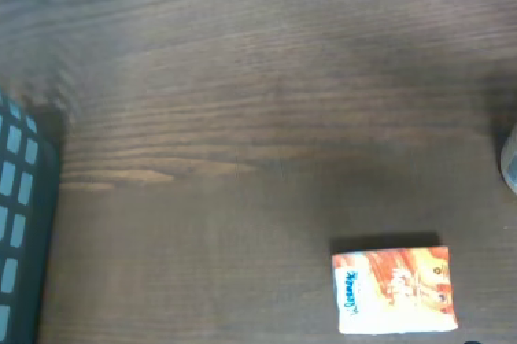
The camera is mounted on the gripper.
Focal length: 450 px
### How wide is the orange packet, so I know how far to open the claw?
7.1 cm

